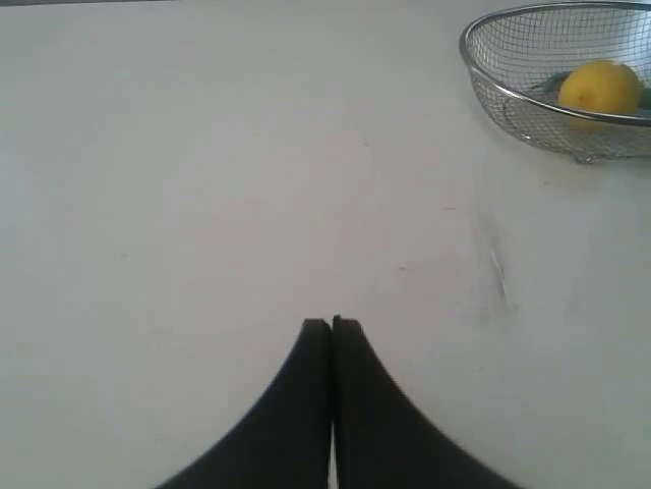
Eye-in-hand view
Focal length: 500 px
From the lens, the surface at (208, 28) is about 59.4 centimeters away.
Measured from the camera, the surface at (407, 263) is 31.3 centimeters away.
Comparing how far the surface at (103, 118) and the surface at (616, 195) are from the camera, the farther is the surface at (103, 118).
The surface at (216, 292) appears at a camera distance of 28.9 centimeters.
